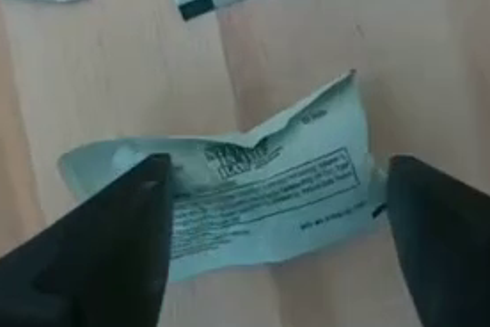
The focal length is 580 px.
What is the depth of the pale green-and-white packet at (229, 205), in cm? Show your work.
Physical span ≈ 2.6 cm
Edges: (211, 137), (245, 263)
Apparent span = √((245 - 211)² + (263 - 137)²) = 131 px
Distance from the camera = focal length · physical span / apparent span = 580 · 2.6 / 131 = 11.5 cm
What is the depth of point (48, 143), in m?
0.118
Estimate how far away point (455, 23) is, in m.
0.115
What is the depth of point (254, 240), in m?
0.113
